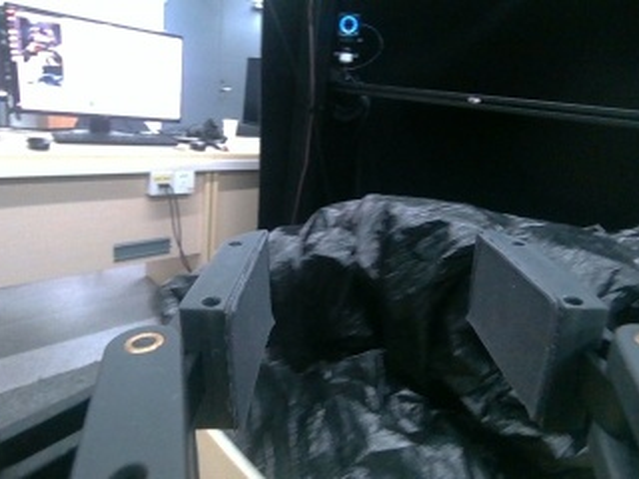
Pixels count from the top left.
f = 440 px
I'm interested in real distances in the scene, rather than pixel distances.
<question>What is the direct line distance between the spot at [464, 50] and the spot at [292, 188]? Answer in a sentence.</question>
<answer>It comes to 0.75 meters.</answer>
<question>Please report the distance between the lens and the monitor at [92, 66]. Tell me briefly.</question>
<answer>Approximately 1.67 meters.</answer>
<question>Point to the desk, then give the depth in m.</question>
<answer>[54, 162], 1.35 meters</answer>
